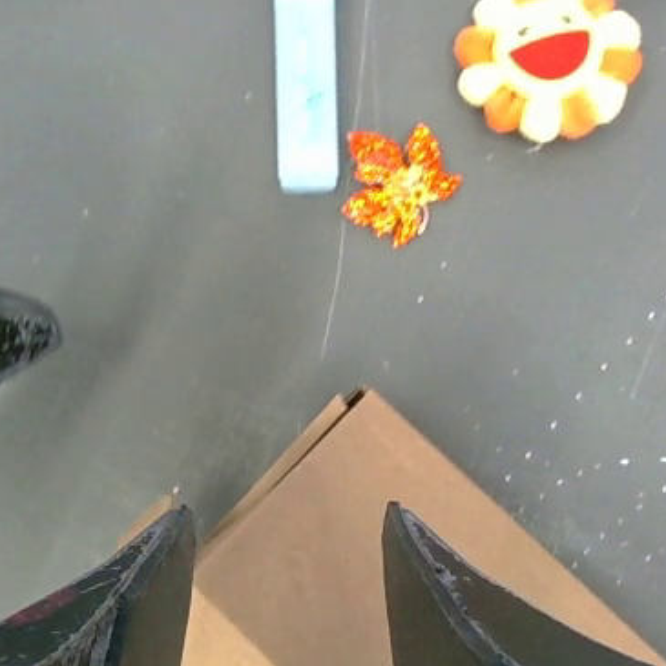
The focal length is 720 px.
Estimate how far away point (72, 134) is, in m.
0.29
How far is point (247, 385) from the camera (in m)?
0.28
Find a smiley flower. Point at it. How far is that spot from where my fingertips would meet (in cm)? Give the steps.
Where the fingertips would meet: pixel (288, 523), depth ≈ 14.9 cm
Smiley flower: pixel (548, 53), depth ≈ 26.5 cm
Forward = object depth - fingertip depth = 26.5 - 14.9 = 11.6 cm
Right of the fingertips ≈ 9.4 cm
Down from the fingertips ≈ -15.9 cm
Total distance = √(forward² + right² + down²) = √(11.6² + 9.4² + (-15.9)²) = 21.8 cm
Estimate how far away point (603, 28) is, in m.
0.27
